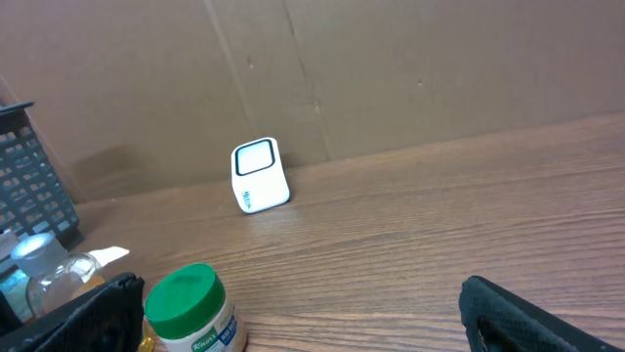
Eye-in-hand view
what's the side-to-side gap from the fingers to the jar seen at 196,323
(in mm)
93 mm left or so.

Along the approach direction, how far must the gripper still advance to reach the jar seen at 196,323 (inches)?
It's 4.4 in.

